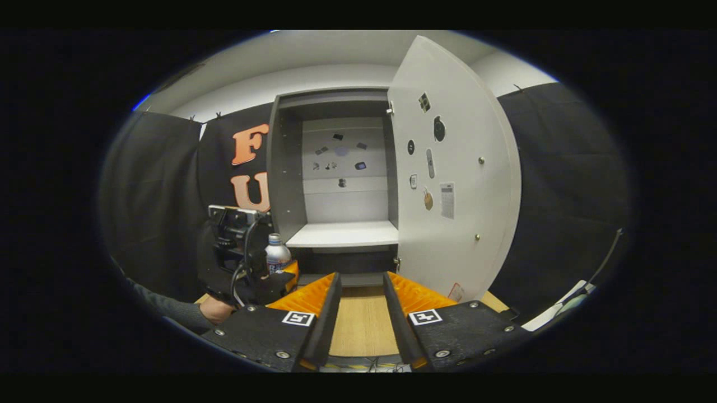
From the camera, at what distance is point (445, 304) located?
87mm

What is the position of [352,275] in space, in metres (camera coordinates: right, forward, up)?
(-0.031, 0.698, -0.329)

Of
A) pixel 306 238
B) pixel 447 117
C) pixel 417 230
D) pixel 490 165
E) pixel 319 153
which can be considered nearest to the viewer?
pixel 490 165

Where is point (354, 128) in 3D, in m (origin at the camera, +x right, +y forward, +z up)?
(-0.025, 0.792, 0.428)

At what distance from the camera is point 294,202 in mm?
694

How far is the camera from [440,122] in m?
0.210

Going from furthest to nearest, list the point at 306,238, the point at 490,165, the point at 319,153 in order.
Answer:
the point at 319,153 → the point at 306,238 → the point at 490,165

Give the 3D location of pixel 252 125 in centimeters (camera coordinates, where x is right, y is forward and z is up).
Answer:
(-72.6, 93.3, 61.9)

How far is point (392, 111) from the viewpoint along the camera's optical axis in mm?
458

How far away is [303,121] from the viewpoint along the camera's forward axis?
747 mm

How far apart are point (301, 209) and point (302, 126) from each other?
462mm

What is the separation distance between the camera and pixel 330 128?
78.5 cm

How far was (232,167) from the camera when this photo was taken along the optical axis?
946 mm

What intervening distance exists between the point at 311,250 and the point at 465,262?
832mm

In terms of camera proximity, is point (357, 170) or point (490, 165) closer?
point (490, 165)

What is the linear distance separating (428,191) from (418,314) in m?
0.255

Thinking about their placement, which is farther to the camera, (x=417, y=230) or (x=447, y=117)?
(x=417, y=230)

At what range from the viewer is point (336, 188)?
844 millimetres

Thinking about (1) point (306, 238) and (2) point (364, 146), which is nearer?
(1) point (306, 238)

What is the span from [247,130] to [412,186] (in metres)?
1.164

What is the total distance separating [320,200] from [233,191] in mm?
666

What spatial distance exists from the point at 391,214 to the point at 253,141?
1002 millimetres

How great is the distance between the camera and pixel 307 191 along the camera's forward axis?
0.836 meters
